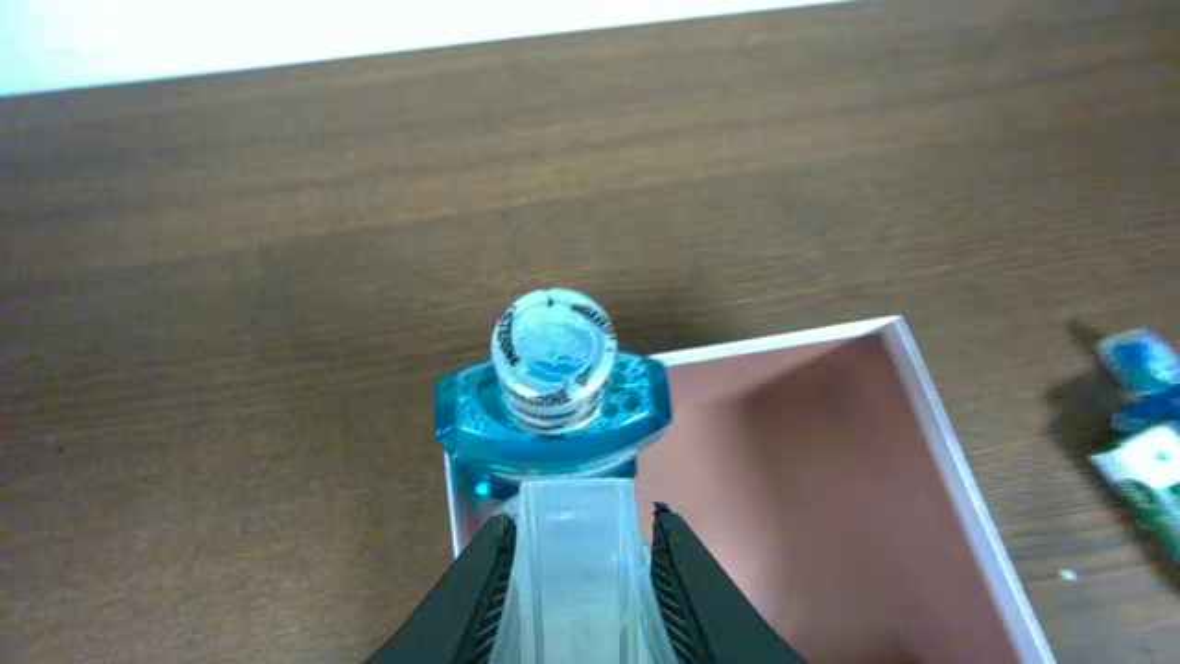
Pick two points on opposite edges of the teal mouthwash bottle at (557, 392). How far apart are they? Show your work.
True size ~ 7.1 cm
Opposite edges: (438, 438), (651, 358)
Size in the image = sqrt((651 - 438)**2 + (438 - 358)**2) = 228 px
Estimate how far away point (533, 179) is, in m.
0.39
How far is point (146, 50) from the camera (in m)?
0.39
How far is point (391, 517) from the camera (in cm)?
29.9
